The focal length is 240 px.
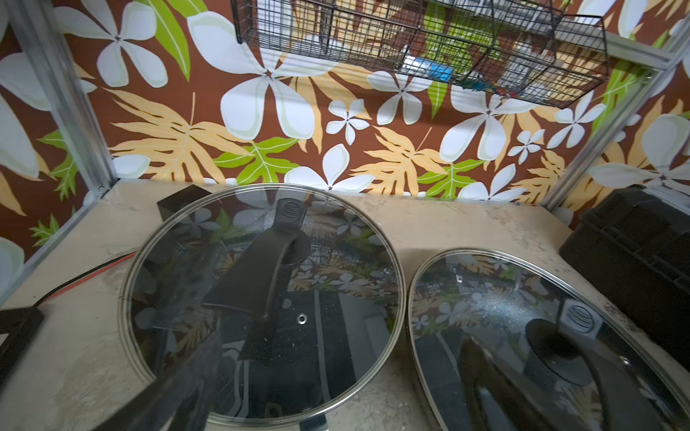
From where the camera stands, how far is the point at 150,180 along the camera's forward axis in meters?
0.523

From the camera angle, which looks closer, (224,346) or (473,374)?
(473,374)

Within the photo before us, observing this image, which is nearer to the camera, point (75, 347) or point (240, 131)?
point (75, 347)

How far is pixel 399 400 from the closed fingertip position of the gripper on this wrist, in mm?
256

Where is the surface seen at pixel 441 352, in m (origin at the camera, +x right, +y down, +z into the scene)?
(0.104, 0.139, 0.255)

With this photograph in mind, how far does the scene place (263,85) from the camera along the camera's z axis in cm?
46.2

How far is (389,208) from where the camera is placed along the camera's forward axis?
23.04 inches

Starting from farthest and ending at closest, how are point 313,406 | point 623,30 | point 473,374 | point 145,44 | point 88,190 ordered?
point 623,30 > point 88,190 > point 145,44 > point 313,406 > point 473,374

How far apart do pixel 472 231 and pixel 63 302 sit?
2.344ft

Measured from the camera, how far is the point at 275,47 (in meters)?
0.429

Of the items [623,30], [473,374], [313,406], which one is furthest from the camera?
[623,30]

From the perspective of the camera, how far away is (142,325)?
22.3cm

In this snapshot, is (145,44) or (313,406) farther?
(145,44)

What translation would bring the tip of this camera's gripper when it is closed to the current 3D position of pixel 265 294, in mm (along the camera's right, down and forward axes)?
(-53, 2, 69)

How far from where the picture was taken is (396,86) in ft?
1.659

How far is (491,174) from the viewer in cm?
69.4

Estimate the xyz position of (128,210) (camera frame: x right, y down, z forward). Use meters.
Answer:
(-0.379, -0.003, 0.427)

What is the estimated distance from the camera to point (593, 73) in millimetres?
562

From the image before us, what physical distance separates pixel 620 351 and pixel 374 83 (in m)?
0.532

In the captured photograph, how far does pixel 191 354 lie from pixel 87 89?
0.575m

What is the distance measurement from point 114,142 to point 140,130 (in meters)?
0.058

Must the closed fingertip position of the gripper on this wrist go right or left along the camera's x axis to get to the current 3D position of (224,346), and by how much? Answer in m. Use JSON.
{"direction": "left", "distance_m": 0.116}

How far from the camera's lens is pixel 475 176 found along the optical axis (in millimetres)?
689

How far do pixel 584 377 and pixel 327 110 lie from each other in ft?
1.705

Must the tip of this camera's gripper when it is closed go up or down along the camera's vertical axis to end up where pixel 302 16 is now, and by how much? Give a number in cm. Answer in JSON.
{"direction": "up", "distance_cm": 36.0}

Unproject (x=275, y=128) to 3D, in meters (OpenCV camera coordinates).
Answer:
(-0.143, -0.167, 0.513)

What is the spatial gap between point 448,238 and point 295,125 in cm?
40.7
